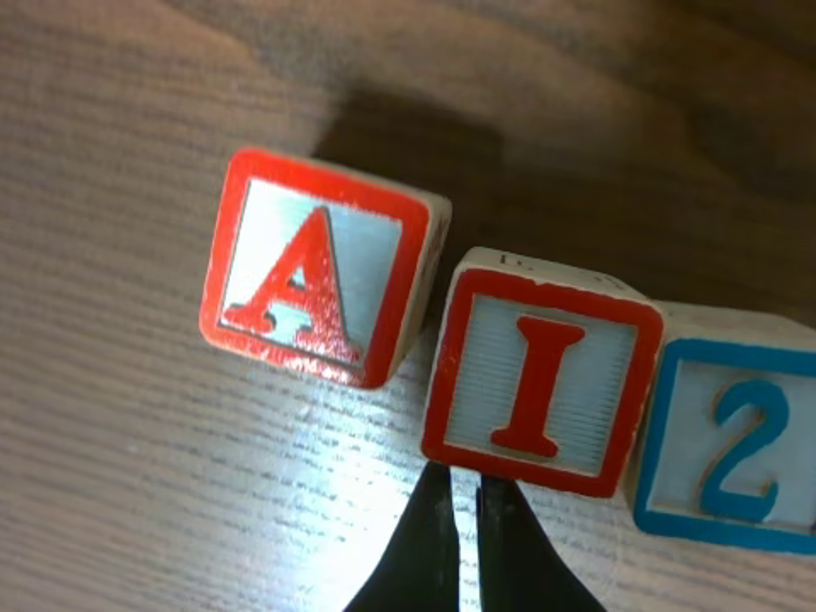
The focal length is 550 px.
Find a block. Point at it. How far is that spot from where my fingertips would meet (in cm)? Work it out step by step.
Where the fingertips would meet: pixel (448, 505), depth ~ 9.5 cm
Block: pixel (328, 235), depth ~ 7.7 cm
Ahead = object depth - fingertip depth = 7.7 - 9.5 = -1.8 cm
Right of the fingertips ~ -1.7 cm
Down from the fingertips ~ -4.4 cm
Straight-line distance = sqrt(ahead**2 + right**2 + down**2) = sqrt((-1.8)**2 + (-1.7)**2 + (-4.4)**2) = 5.0 cm
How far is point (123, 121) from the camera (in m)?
0.11
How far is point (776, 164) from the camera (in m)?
0.10
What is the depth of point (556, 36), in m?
0.10
